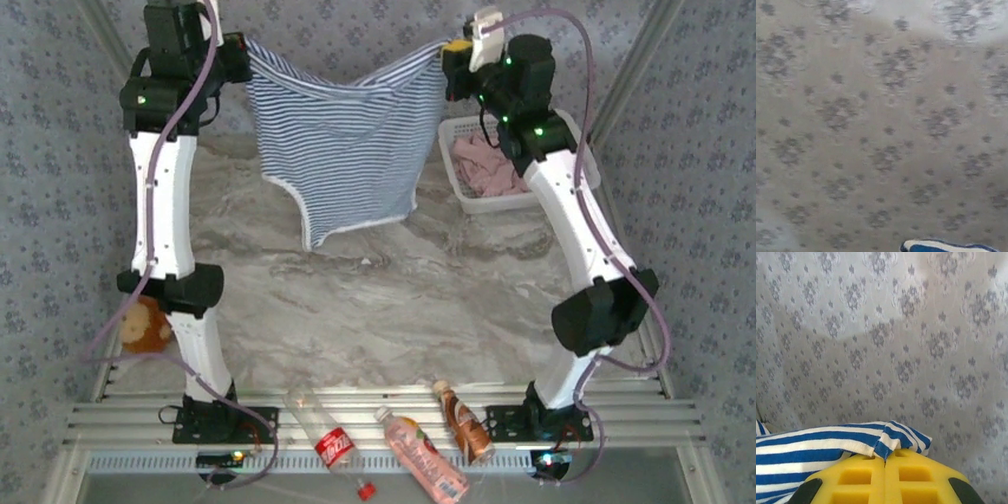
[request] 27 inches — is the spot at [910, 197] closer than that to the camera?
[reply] Yes
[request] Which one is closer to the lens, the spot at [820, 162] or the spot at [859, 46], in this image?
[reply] The spot at [859, 46]
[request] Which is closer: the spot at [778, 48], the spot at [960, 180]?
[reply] The spot at [778, 48]
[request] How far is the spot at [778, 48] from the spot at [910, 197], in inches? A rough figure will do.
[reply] Approximately 10 inches
